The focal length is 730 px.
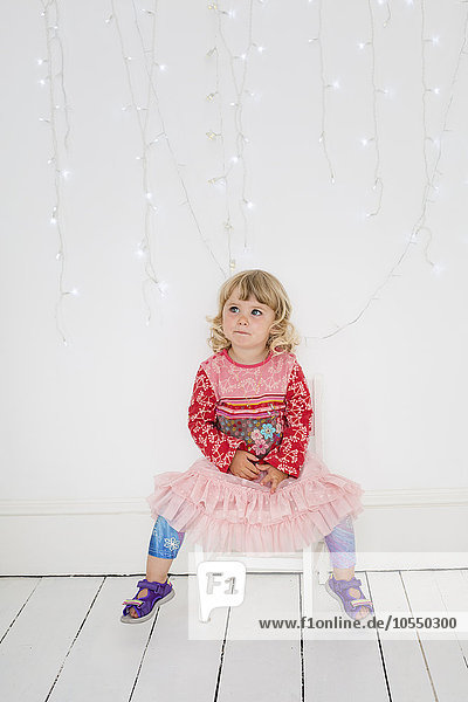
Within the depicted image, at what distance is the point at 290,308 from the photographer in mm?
2168

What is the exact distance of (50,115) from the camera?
221 cm

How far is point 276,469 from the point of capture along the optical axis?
2047 millimetres

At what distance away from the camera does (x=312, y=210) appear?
223 cm

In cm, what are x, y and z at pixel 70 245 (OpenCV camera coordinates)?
(-50, -33, 226)

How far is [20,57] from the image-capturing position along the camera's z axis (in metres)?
2.20

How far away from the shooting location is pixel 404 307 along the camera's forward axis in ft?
7.43

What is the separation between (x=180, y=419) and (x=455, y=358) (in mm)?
882

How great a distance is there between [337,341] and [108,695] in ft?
3.89

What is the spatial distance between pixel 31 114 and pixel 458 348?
1.49 meters

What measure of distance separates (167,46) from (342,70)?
0.53 m

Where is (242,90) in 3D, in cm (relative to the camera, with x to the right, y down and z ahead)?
(3, -78, 219)

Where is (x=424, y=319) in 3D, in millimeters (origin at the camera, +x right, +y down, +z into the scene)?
(589, -96, 2271)

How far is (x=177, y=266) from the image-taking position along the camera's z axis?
225 centimetres

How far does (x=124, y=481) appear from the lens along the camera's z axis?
233 centimetres

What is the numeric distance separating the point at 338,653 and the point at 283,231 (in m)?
1.20

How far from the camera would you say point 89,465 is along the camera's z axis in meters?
2.33

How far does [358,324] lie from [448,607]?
856 mm
